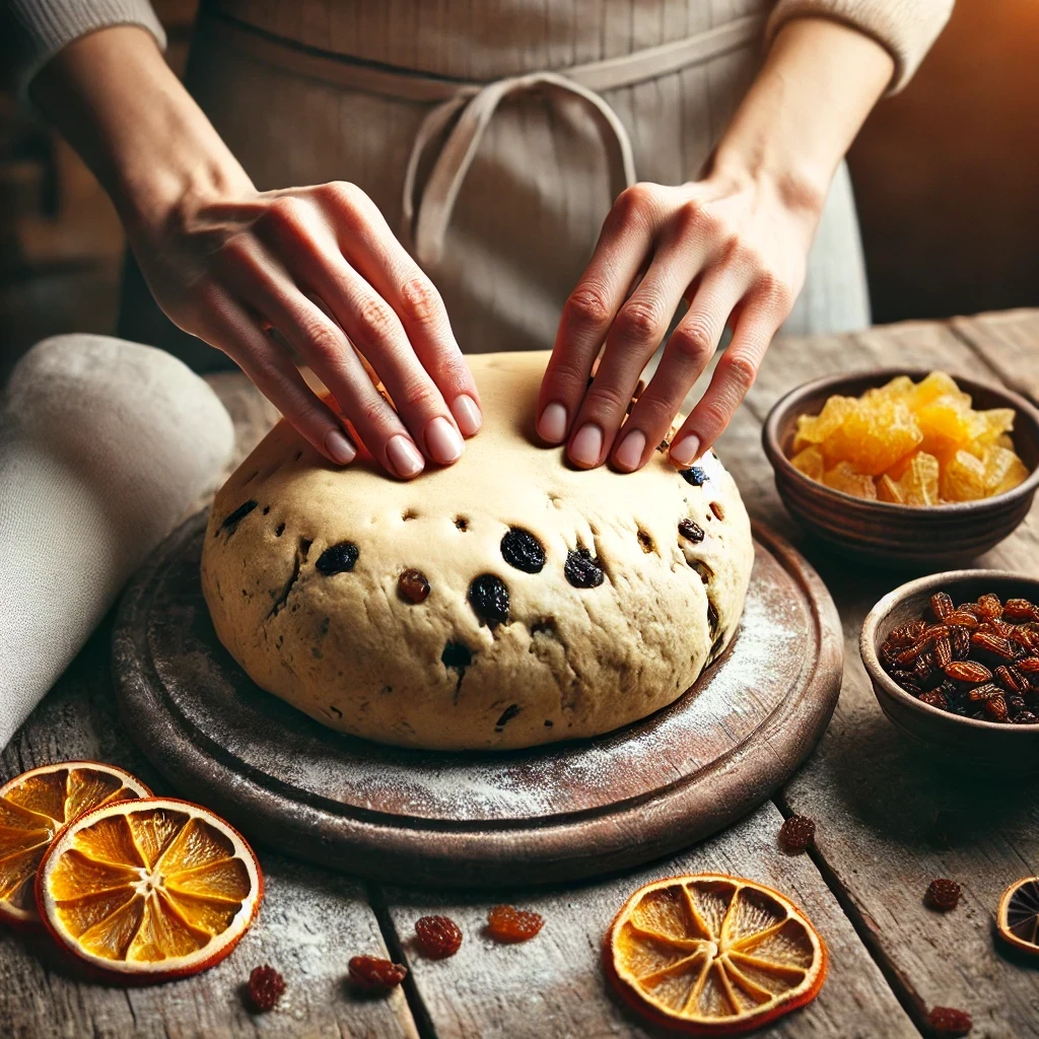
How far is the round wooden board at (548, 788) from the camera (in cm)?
57.7
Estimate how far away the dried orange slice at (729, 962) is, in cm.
52.6
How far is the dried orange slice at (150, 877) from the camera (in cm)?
53.9
